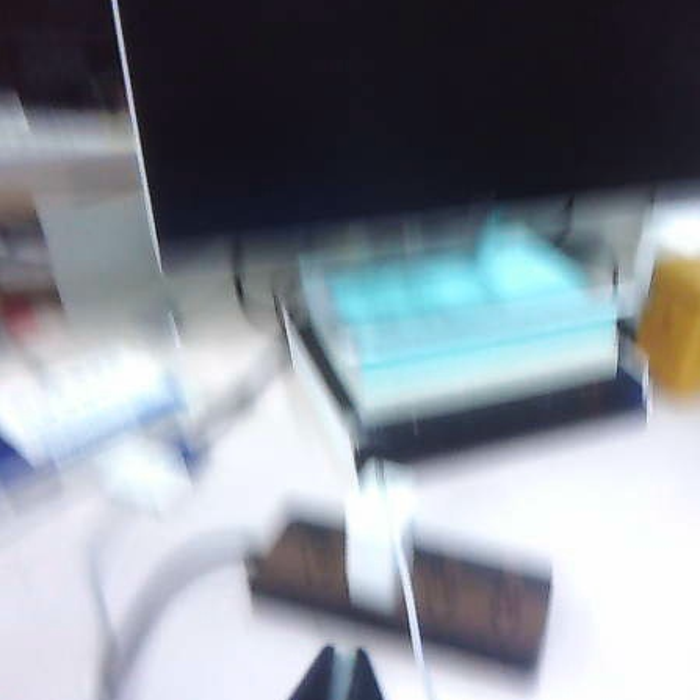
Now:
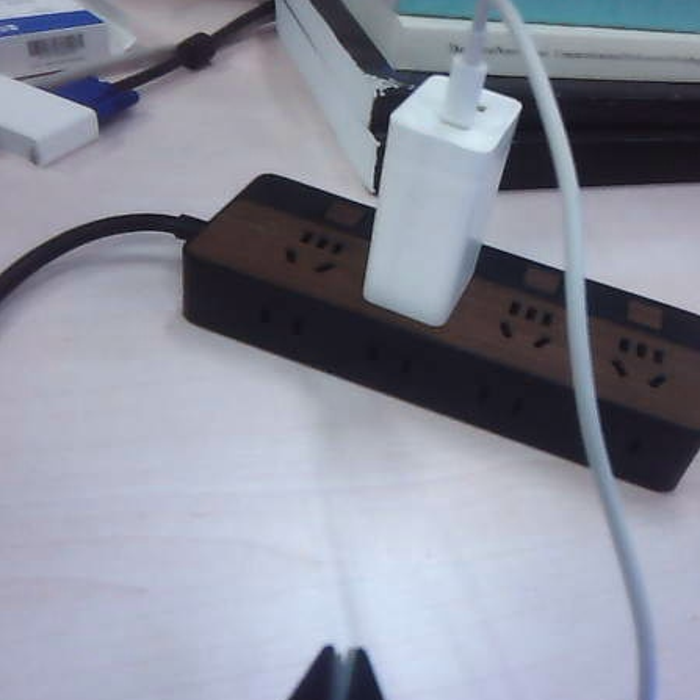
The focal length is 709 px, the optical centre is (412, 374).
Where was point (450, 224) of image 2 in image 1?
[386, 569]
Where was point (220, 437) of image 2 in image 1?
[278, 693]
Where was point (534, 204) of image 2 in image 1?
[469, 484]
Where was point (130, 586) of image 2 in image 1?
out of view
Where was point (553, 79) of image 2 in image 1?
[467, 405]
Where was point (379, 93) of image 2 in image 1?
[356, 444]
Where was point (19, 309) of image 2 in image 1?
[165, 624]
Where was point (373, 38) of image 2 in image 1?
[352, 397]
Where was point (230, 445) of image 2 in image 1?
[284, 698]
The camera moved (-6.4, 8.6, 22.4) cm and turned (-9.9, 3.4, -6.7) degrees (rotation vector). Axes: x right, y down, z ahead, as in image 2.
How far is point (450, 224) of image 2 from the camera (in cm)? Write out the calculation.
In image 1: (386, 569)
Lens distortion: small
Corrected for the turn = (386, 569) rotated by (9.9, -3.4, 6.7) degrees = (330, 436)
Disparity in y = 436 - 224 = 212 px
Pixels from centre = 436 - 374 = 62 px
Depth = (focal length · move down - pixels from centre · move ahead) / disparity = (709 · 8.6 - 62 · 22.4) / 212 = (6097.4 - 1388.8) / 212 = 4708.6 / 212 = 22.2 cm
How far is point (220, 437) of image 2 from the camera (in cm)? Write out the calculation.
In image 1: (278, 693)
Lens distortion: small
Corrected for the turn = (278, 693) rotated by (9.9, -3.4, 6.7) degrees = (215, 540)
Disparity in y = 540 - 437 = 103 px
Pixels from centre = 540 - 374 = 166 px
Depth = (focal length · move down - pixels from centre · move ahead) / disparity = (709 · 8.6 - 166 · 22.4) / 103 = (6097.4 - 3718.4) / 103 = 2379 / 103 = 23.1 cm
